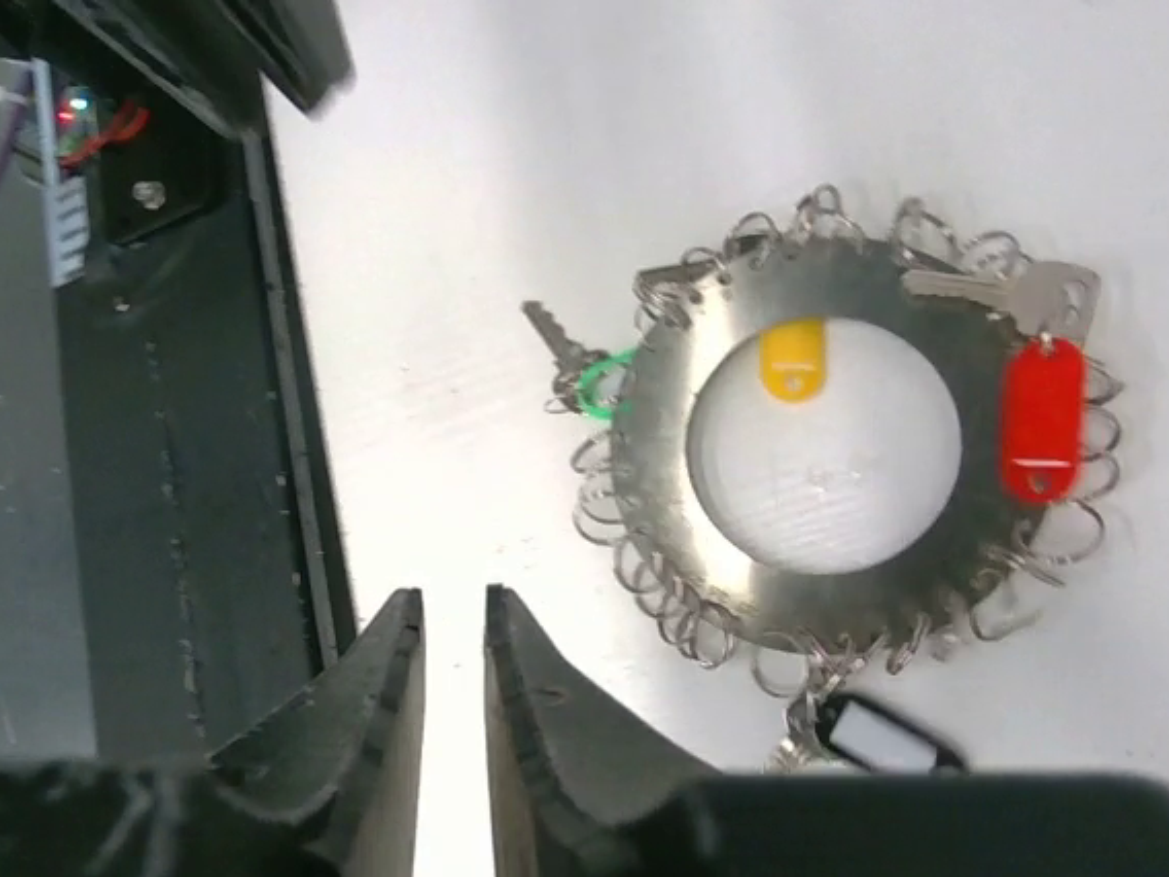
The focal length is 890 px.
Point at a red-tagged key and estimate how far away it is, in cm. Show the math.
Position in the image: (1044, 375)
Edge pixels: (1036, 504), (1048, 339)
Size in pixels = sqrt((1048 - 1036)^2 + (504 - 339)^2) = 165 px
True size ≈ 4.9 cm
Distance from the camera = focal length * true size / size in pixels = 890 * 4.9 / 165 = 26.4 cm
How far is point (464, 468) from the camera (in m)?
0.358
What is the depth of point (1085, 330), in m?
0.271
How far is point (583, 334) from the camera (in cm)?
34.2
